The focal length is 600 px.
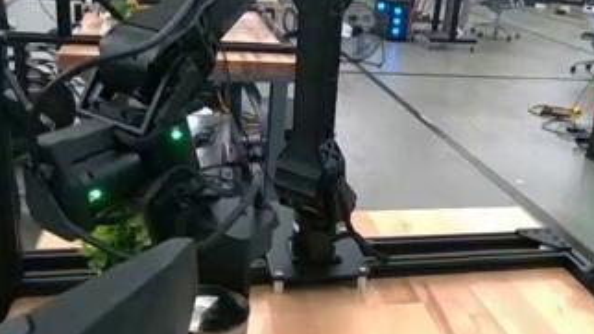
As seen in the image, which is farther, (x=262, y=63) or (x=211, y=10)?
(x=262, y=63)

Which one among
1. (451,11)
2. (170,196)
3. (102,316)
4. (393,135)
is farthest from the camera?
(451,11)

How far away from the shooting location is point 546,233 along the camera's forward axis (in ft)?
2.945

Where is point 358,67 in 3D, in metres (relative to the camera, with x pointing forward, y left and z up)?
(5.442, -0.575, 0.910)

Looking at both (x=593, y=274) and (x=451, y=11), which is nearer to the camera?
(x=593, y=274)

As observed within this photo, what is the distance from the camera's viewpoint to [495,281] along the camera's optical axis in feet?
2.590

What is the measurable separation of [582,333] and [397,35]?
18.205ft

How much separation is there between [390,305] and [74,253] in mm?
390

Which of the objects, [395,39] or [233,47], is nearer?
[233,47]

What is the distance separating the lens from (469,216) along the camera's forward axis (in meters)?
0.954

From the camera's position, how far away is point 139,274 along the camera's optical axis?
0.090 metres

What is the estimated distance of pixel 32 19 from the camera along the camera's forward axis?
82.11 inches

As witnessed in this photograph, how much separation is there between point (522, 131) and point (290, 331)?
12.587 feet

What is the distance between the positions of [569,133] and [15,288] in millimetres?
4087

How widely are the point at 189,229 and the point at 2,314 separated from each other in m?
0.313

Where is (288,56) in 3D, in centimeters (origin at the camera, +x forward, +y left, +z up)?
(205.2, 2.3, 37.7)

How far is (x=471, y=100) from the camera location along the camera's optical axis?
4805mm

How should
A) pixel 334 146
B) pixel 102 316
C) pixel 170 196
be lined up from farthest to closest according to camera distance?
pixel 334 146 → pixel 170 196 → pixel 102 316

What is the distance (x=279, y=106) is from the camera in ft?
6.877

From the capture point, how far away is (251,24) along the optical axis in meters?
2.379

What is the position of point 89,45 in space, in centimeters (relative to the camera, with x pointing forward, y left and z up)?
(198.0, 66.0, 39.1)

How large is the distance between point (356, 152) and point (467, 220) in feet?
8.529

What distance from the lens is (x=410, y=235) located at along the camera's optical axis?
0.881 m
